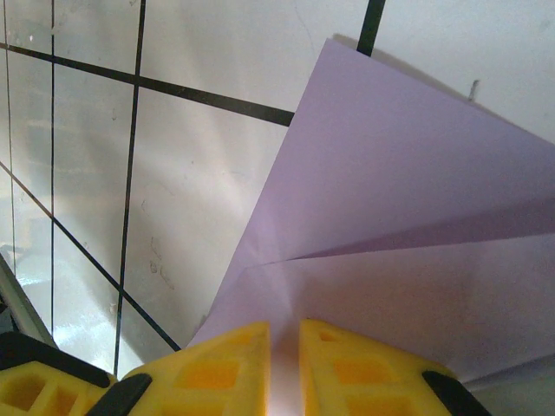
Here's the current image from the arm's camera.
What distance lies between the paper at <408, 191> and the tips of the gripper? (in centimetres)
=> ~5.1 centimetres
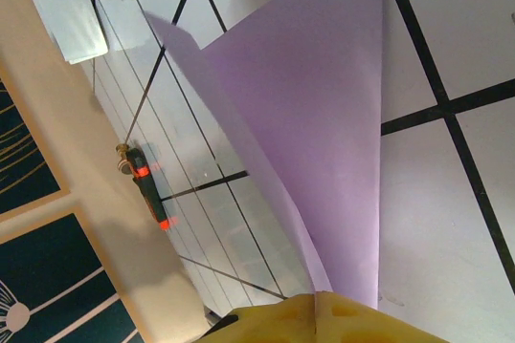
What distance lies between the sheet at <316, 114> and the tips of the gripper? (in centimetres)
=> ~6.9 centimetres
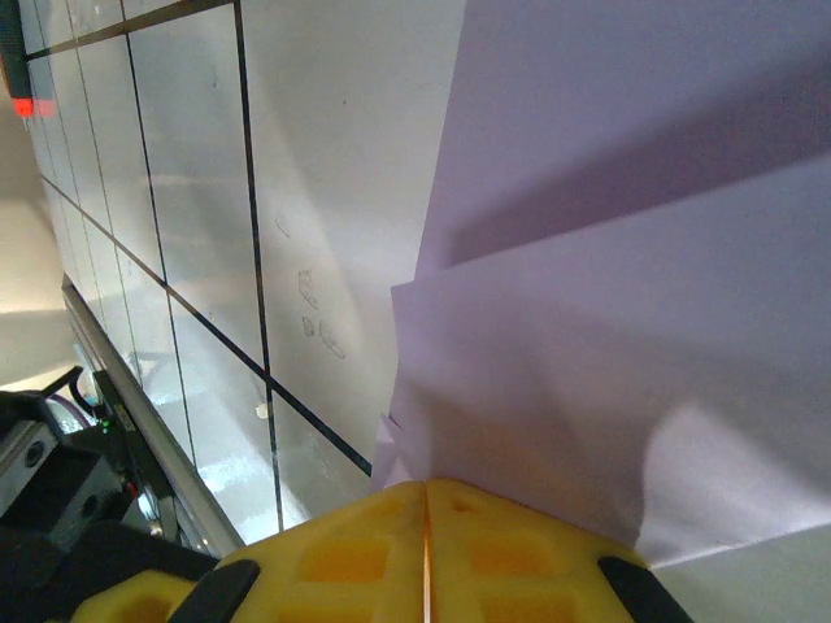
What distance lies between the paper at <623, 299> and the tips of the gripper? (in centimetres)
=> ~5.4 centimetres
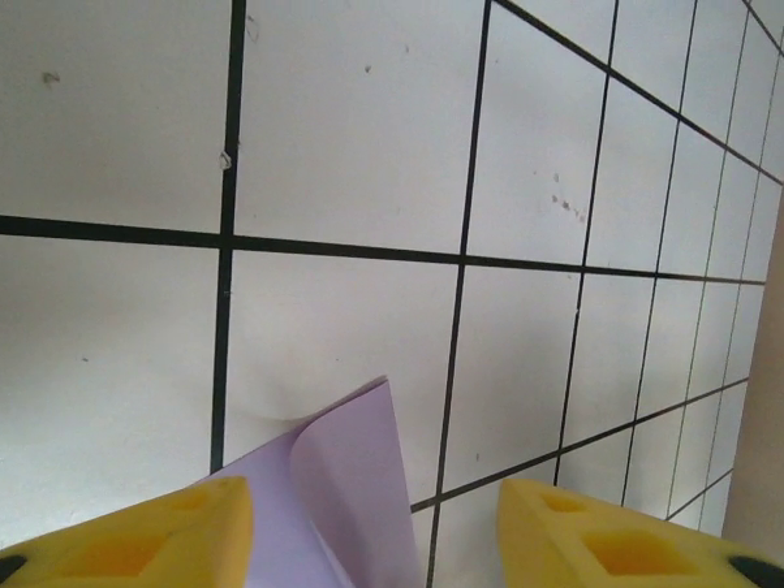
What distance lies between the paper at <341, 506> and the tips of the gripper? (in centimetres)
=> ~9.3 centimetres
